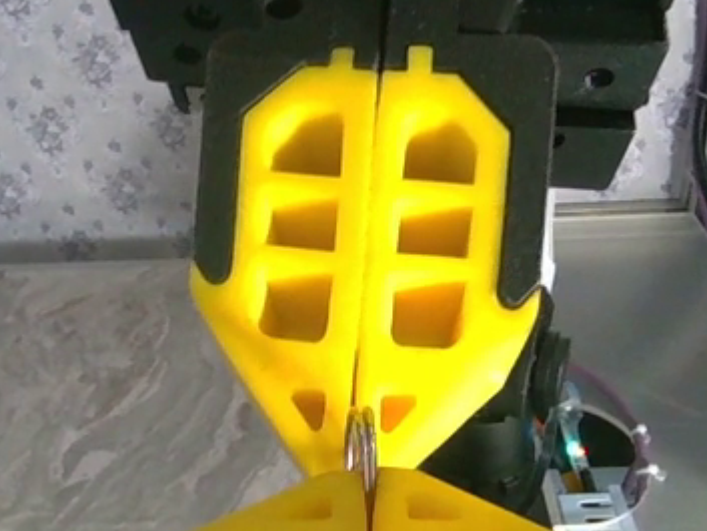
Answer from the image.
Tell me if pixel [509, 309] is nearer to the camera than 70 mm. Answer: no
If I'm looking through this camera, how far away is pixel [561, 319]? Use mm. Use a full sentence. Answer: Pixel [561, 319] lies at roughly 616 mm from the camera.
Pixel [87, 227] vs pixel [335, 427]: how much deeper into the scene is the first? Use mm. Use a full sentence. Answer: The front-to-back separation from pixel [335, 427] back to pixel [87, 227] is 668 mm.
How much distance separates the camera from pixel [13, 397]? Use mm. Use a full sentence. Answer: In camera coordinates, pixel [13, 397] has a depth of 566 mm.
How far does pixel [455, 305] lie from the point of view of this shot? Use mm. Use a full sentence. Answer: In this image, the depth of pixel [455, 305] is roughly 115 mm.
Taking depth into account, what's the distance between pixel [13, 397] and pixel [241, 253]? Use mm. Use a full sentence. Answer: The Euclidean distance from pixel [13, 397] to pixel [241, 253] measures 516 mm.
